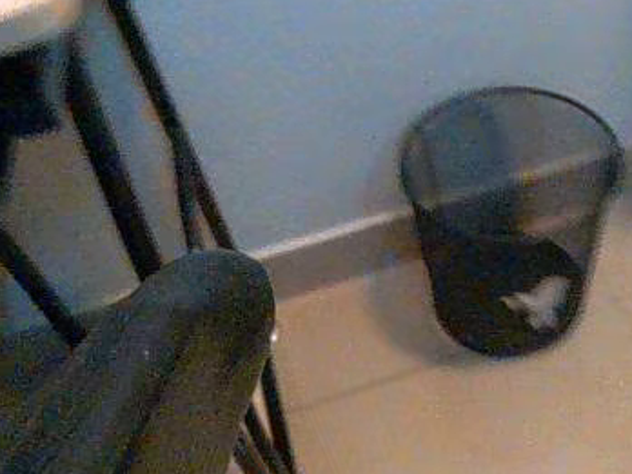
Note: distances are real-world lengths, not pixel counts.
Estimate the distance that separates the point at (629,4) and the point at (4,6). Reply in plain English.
From the point at (629,4) to the point at (4,6) it is 77.2 cm.

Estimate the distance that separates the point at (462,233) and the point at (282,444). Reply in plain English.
From the point at (462,233) to the point at (282,444) it is 32.4 cm.

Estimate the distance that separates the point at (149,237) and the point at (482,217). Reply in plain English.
From the point at (149,237) to the point at (482,217) it is 61.9 cm.

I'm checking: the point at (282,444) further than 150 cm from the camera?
no

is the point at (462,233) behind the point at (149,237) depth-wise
yes

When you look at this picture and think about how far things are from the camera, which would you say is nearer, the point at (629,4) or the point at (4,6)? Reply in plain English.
Of the point at (629,4) and the point at (4,6), the shallower in depth is the point at (4,6).

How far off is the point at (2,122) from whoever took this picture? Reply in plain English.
The point at (2,122) lies at roughly 34.1 cm from the camera.

